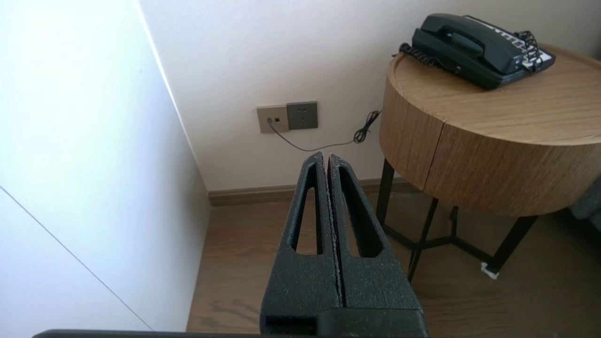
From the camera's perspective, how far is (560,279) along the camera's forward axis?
829 millimetres

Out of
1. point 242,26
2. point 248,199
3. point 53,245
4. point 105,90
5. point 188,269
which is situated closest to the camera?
point 53,245

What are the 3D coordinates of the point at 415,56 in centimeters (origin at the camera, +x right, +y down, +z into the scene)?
(24.7, -24.5, 64.3)

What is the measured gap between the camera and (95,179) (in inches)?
18.73

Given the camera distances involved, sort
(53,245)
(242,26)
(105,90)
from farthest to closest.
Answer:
(242,26) → (105,90) → (53,245)

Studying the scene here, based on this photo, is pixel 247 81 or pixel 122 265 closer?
pixel 122 265

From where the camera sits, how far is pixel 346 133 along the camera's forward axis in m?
0.95

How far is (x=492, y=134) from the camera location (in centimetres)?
45.6

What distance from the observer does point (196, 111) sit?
80.7 centimetres

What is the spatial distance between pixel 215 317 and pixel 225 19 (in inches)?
30.24

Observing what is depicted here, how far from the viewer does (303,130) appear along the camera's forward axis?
0.92m

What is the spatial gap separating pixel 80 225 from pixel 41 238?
6.7 cm

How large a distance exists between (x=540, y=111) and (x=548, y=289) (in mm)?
607

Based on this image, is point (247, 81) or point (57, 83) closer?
point (57, 83)

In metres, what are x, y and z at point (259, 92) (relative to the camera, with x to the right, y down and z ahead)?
(-0.104, -0.207, 0.798)

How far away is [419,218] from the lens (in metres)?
1.05

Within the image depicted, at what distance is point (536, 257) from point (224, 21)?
1.06 m

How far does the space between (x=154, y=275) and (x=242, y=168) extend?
0.42 m

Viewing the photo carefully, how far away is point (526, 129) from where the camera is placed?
1.504 feet

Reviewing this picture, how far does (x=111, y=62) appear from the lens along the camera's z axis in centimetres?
52.0

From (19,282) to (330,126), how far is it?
0.75 m

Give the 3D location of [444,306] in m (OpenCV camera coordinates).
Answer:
(0.402, 0.373, 0.831)

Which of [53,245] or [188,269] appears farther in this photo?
[188,269]
